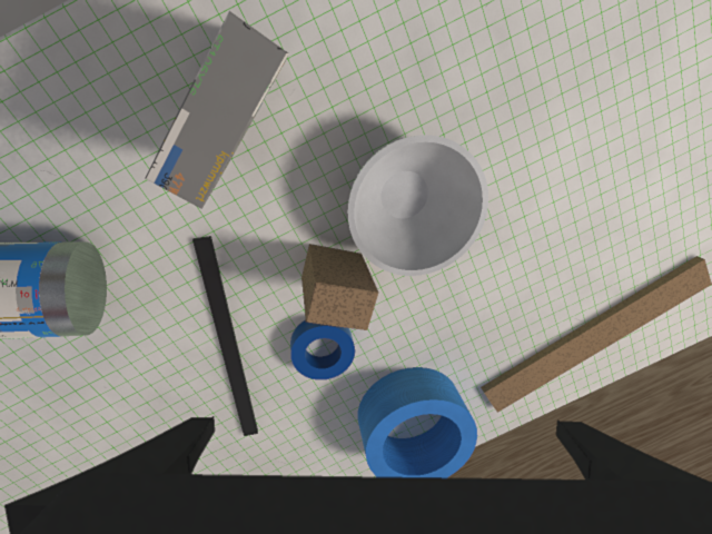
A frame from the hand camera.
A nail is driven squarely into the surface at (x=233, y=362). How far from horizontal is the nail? 89°.
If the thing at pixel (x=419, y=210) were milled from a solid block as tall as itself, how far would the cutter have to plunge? 42 mm.
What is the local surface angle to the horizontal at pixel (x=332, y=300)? 0°.
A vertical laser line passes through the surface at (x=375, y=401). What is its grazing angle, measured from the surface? 0°.
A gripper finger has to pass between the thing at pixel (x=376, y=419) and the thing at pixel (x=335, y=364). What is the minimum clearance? 45 mm.
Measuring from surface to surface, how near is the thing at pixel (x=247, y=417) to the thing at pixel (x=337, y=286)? 65 mm.
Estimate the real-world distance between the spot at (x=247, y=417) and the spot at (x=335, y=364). 106 mm.
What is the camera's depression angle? 65°.
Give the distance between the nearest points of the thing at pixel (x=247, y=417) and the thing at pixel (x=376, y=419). 99 mm.
